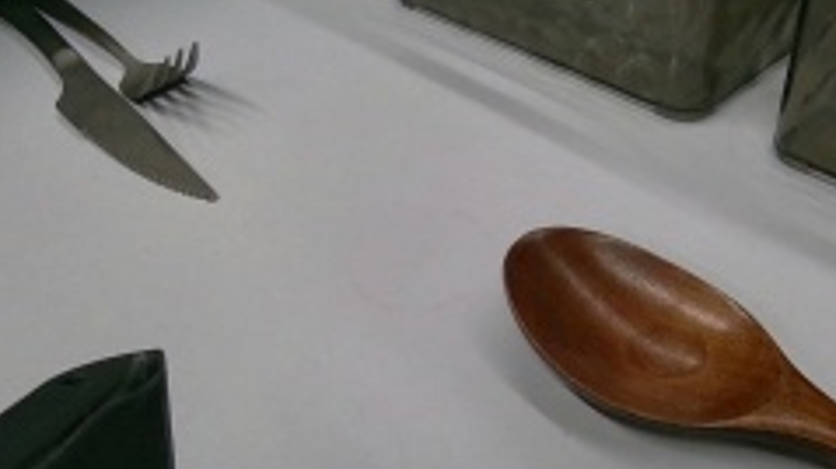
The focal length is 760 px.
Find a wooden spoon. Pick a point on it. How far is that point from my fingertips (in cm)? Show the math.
Where the fingertips would meet: at (517, 362), depth ≈ 11.2 cm
Wooden spoon: at (669, 351), depth ≈ 15.8 cm
Ahead = object depth - fingertip depth = 15.8 - 11.2 = 4.6 cm
Right of the fingertips ≈ 3.5 cm
Down from the fingertips ≈ 0.0 cm
Total distance = √(ahead² + right² + down²) = √(4.6² + 3.5² + 0.0²) = 5.8 cm
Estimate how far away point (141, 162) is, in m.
0.251
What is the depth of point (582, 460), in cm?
15.6
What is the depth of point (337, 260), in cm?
20.7
